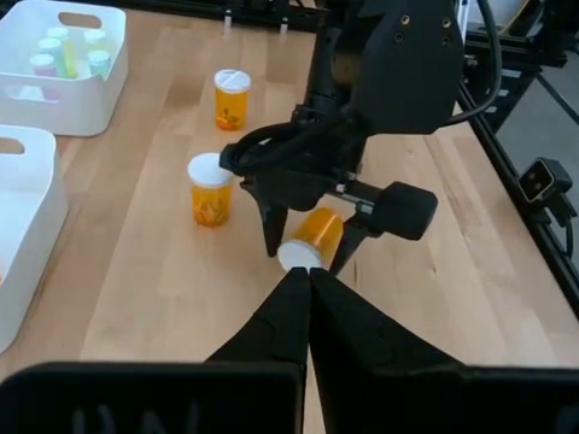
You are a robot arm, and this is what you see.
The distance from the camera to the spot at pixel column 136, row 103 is 533 millimeters.
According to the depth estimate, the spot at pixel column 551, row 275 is 445 millimeters from the camera.
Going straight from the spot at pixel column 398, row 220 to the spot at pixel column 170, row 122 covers 352 millimeters.
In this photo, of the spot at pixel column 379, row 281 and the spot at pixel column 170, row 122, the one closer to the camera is the spot at pixel column 379, row 281.
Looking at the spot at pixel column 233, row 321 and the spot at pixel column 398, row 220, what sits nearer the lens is the spot at pixel column 398, row 220.
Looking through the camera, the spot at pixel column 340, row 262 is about 345 millimeters away.
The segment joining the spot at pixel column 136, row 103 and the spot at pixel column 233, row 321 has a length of 354 millimeters.
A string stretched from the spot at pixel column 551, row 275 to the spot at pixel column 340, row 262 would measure 269 millimeters.
